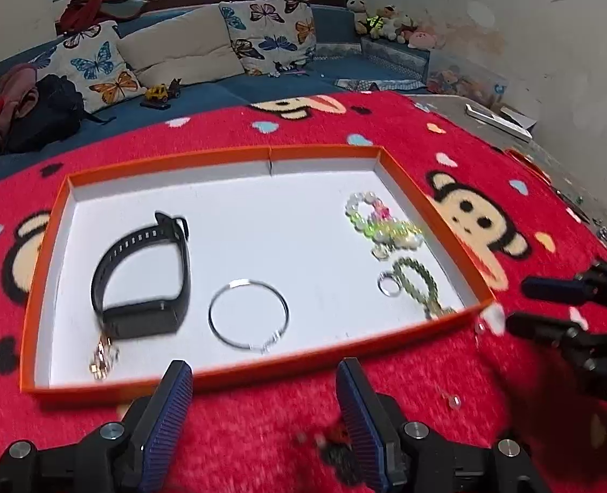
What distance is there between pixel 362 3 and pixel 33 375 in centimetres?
271.5

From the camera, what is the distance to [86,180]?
9.39 inches

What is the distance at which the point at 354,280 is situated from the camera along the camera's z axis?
0.23 m

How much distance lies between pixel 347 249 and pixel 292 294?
6.2cm

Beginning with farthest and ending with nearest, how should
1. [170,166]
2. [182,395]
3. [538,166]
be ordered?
[538,166] → [170,166] → [182,395]

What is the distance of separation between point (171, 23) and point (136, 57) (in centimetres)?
25.2

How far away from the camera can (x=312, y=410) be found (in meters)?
0.17

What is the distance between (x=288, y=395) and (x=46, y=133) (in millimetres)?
1295

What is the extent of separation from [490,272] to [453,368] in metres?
0.12

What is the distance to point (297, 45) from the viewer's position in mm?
1716

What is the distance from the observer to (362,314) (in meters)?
0.22

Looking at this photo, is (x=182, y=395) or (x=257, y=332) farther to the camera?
(x=257, y=332)

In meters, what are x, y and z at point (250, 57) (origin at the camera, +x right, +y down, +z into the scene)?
(-0.252, -1.032, 1.569)

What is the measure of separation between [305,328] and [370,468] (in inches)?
5.15

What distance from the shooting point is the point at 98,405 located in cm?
14.3

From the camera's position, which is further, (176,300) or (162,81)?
(162,81)

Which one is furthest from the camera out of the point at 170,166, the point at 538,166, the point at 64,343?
the point at 538,166

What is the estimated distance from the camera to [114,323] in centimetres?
16.0

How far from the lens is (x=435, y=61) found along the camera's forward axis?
166.5 cm

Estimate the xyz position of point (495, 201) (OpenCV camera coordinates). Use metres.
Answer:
(0.229, -0.058, 0.345)

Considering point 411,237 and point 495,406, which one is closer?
point 495,406

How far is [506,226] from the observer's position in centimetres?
31.5

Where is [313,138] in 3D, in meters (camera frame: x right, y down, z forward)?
(0.013, -0.127, 0.376)
